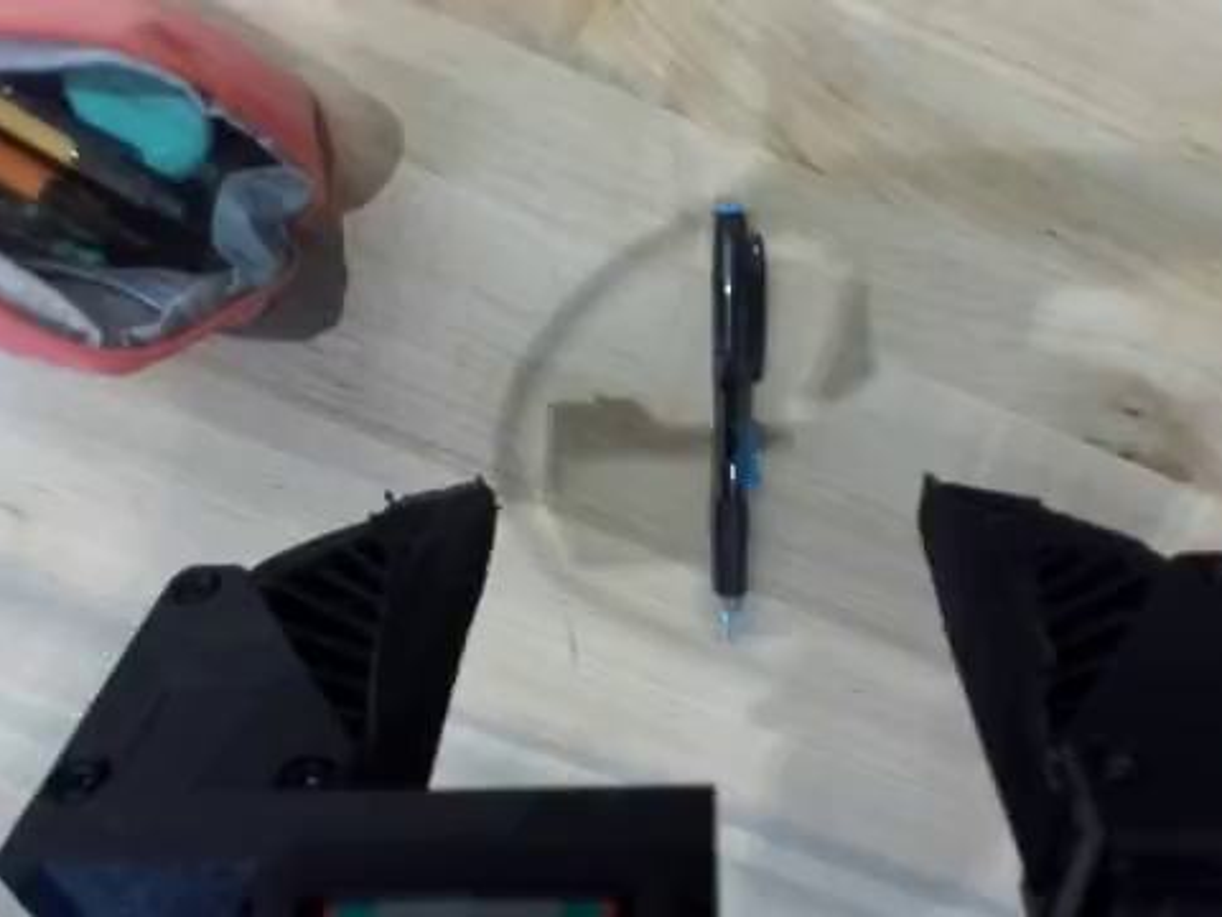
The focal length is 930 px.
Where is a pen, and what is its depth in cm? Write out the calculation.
Location: (734, 421)
Opposite edges: (739, 207), (739, 604)
Apparent span = 604 − 207 = 397 px
Real span ≈ 13.0 cm
Depth = focal length × real span ÷ apparent span = 930 × 13.0 ÷ 397 = 30.5 cm
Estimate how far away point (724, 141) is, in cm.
29.2
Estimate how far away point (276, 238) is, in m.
0.272
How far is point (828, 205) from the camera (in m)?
0.295
